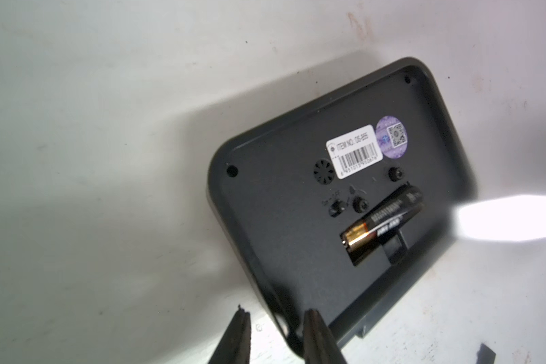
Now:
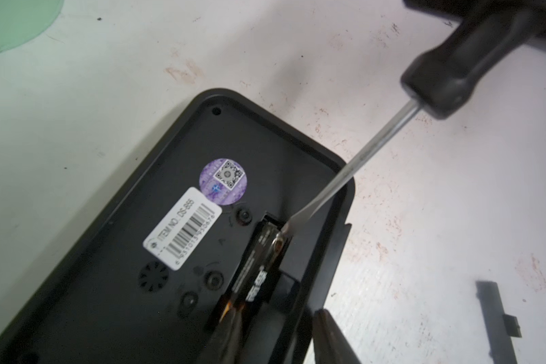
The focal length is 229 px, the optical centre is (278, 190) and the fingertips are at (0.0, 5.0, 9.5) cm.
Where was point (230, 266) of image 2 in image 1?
[373, 202]
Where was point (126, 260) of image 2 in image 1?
[312, 146]
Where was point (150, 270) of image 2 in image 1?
[322, 166]
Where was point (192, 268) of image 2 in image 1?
[348, 185]
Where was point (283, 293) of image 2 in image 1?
[394, 247]
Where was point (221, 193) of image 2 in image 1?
[387, 145]
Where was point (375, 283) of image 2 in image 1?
[416, 292]
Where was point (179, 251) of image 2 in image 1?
[346, 166]
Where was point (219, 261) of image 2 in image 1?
[367, 193]
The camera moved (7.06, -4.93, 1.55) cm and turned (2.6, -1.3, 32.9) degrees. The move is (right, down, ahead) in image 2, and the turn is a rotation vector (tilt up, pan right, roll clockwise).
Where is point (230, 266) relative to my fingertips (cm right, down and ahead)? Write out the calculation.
In image 1: (373, 202)
Lens distortion: small
Corrected for the turn = (373, 202) rotated by (-2.6, 1.3, -32.9) degrees = (373, 157)
Shift in x = 373 - 230 = 143 px
Pixels from centre = 373 - 278 = 95 px
Depth = (focal length * move right - pixels from centre * move ahead) / shift = (229 * 7.06 - 95 * 1.55) / 143 = (1616.74 - 147.25) / 143 = 1469.49 / 143 = 10.3 cm
Right of the camera ≈ -2.2 cm
Down from the camera ≈ 3.2 cm
Offset = (right, down, depth) - fingertips = (-2.2, 3.2, 10.3) - (0.0, 5.0, 9.5) = (-2.2, -1.8, 0.8) cm
Between the fingers? no
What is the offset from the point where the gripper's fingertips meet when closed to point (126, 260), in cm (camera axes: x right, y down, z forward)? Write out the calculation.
In image 1: (312, 146)
Lens distortion: small
Corrected for the turn = (312, 146) rotated by (-2.6, 1.3, -32.9) degrees = (290, 143)
Shift in x = 290 - 126 = 164 px
Pixels from centre = 290 - 278 = 12 px
Depth = (focal length * move right - pixels from centre * move ahead) / shift = (229 * 7.06 - 12 * 1.55) / 164 = (1616.74 - 18.6) / 164 = 1598.14 / 164 = 9.7 cm
Right of the camera ≈ -6.5 cm
Down from the camera ≈ 2.8 cm
Offset = (right, down, depth) - fingertips = (-6.5, 2.8, 9.7) - (0.0, 5.0, 9.5) = (-6.5, -2.2, 0.2) cm
Between the fingers? no
